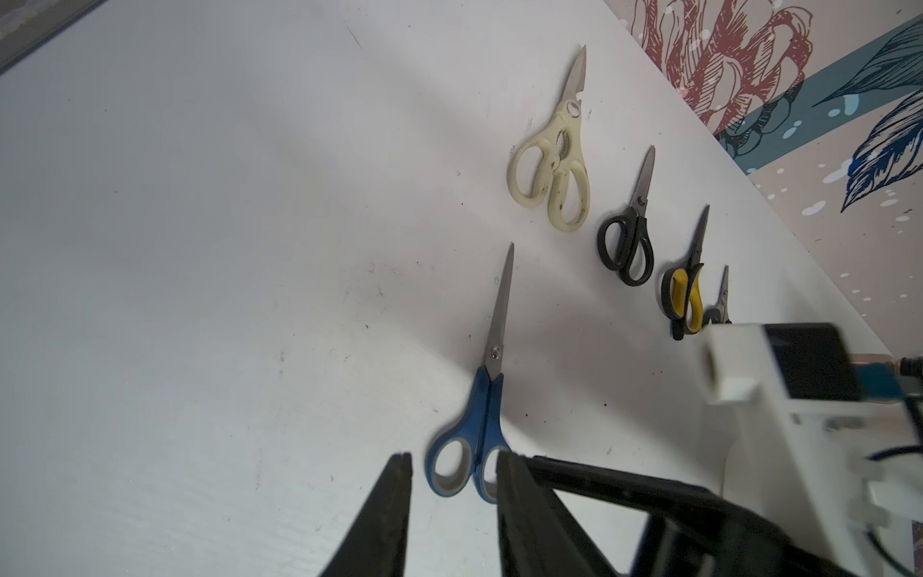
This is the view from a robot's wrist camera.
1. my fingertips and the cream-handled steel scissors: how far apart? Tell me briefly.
I'd put it at 26.8 cm.
